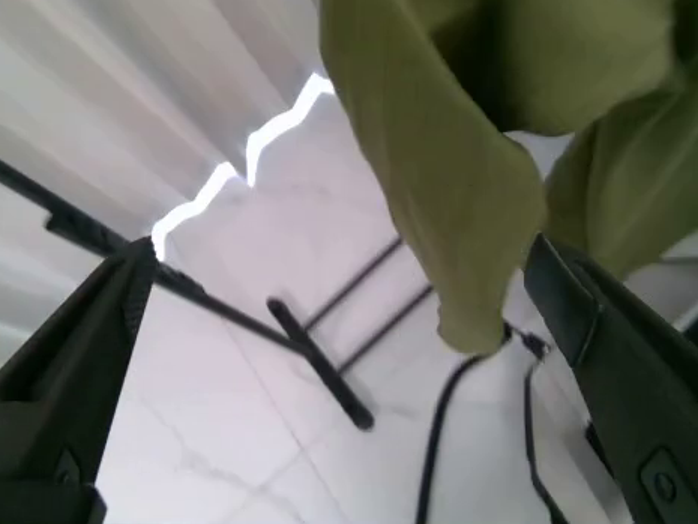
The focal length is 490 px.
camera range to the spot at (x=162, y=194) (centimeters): 142.1
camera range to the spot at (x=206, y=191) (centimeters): 148.3
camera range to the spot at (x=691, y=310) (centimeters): 72.6
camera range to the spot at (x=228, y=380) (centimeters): 121.2
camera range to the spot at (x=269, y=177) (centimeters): 143.5
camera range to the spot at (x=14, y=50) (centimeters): 94.5
